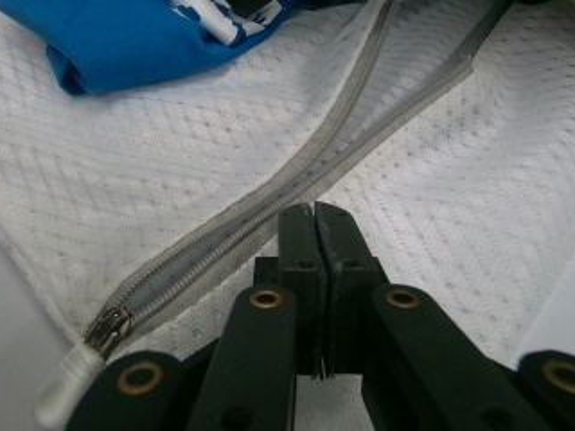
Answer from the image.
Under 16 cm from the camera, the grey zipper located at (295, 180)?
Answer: yes
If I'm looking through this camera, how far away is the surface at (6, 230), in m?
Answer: 0.109
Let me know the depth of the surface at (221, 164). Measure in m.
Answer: 0.127
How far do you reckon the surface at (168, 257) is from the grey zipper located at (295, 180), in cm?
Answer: 4.2
